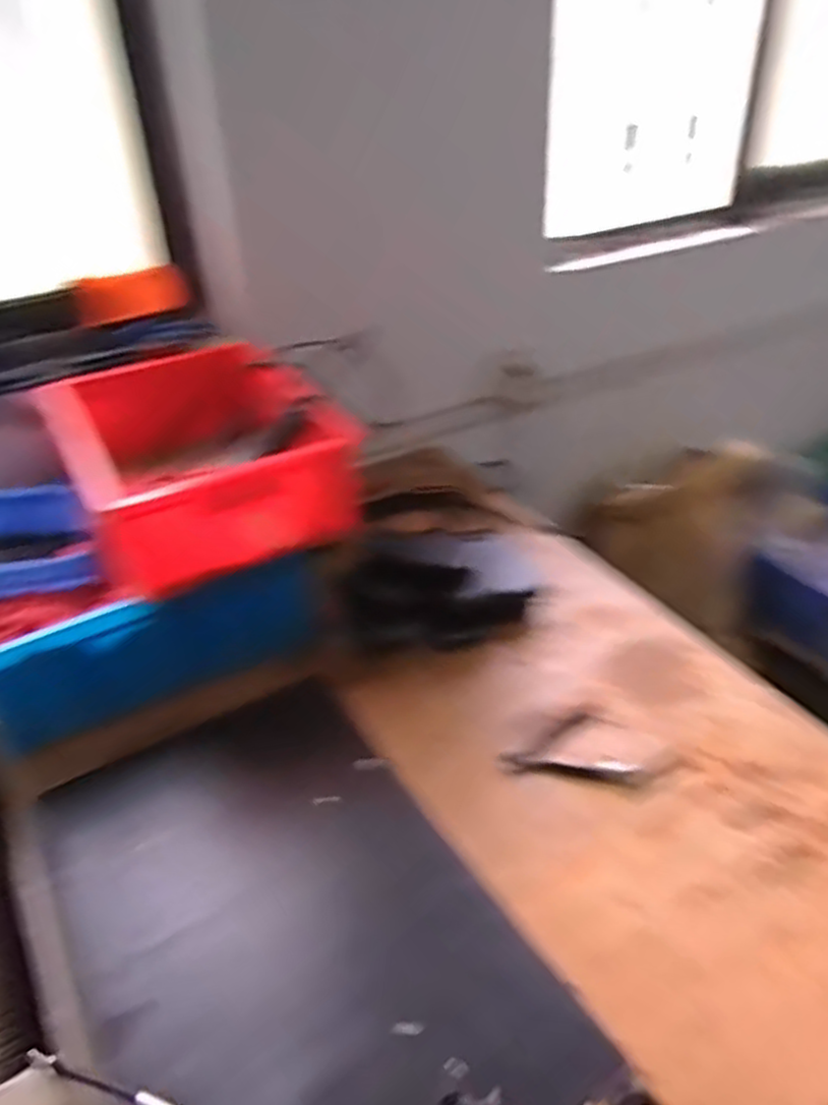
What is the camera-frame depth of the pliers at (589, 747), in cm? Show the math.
Edges: (501, 753), (667, 772)
Real span parallel to the image plane: about 19.3 cm
Apparent span = sqrt((667 - 501)^2 + (772 - 753)^2) = 167 px
Focal length: about 780 px
Depth = focal length * real span / apparent span = 780 * 19.3 / 167 = 90.1 cm
